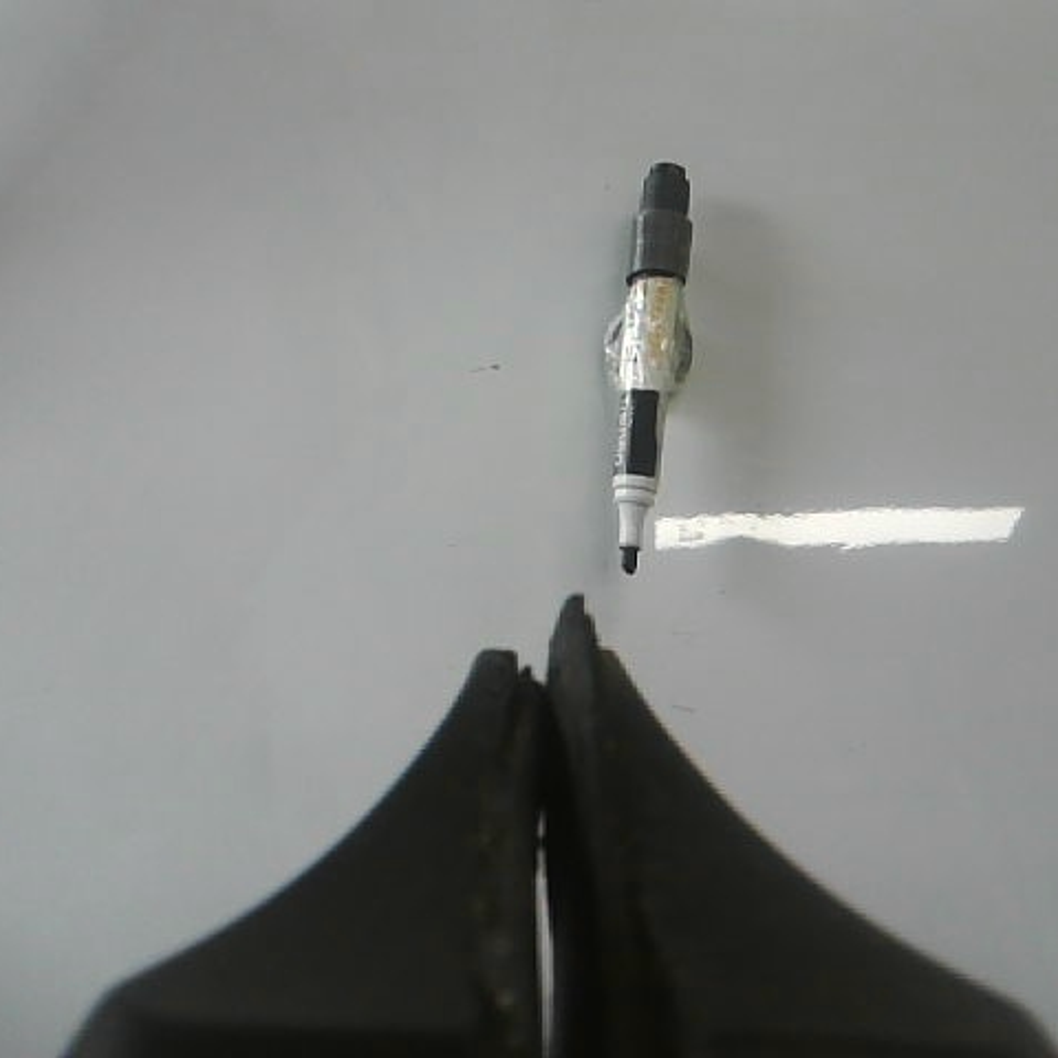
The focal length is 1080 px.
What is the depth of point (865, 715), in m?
0.355
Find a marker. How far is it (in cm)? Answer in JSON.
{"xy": [649, 364], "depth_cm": 34.4}
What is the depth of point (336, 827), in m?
0.355
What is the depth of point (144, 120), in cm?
38.1
